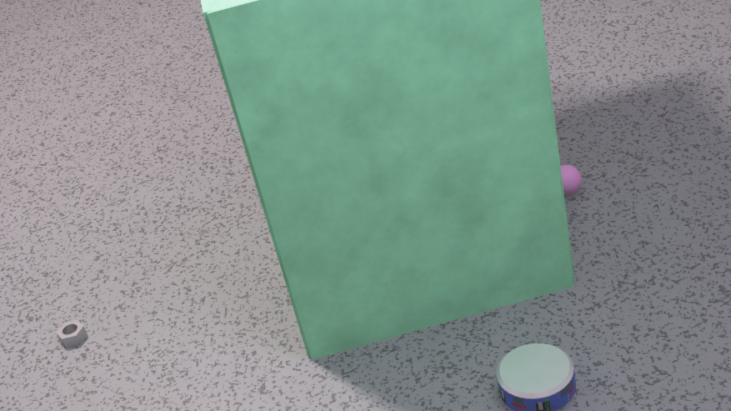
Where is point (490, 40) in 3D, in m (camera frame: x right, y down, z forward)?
(0.130, -0.172, 1.259)

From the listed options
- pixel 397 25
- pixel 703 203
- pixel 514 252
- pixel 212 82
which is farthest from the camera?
pixel 212 82

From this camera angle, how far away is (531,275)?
1.446 m

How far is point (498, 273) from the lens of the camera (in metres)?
1.435

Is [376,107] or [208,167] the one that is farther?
[208,167]

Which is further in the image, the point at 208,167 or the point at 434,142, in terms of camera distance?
the point at 208,167

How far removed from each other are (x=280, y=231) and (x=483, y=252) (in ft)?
0.804

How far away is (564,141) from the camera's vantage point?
1.721m

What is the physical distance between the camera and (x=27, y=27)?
2.402 m

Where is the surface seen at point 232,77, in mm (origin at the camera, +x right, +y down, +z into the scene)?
(-136, -130, 1227)

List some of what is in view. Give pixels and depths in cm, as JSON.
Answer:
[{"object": "ball", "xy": [570, 178], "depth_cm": 159.3}, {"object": "nut", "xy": [72, 333], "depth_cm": 155.8}, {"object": "can", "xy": [536, 379], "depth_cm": 130.7}]

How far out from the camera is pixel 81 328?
5.132 ft

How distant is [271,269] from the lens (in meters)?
1.613

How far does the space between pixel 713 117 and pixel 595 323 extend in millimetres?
446

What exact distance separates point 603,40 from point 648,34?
0.072 metres

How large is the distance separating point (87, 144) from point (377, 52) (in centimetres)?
87.7

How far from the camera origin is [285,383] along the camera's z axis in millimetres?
1431

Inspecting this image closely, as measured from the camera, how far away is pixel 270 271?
63.42 inches
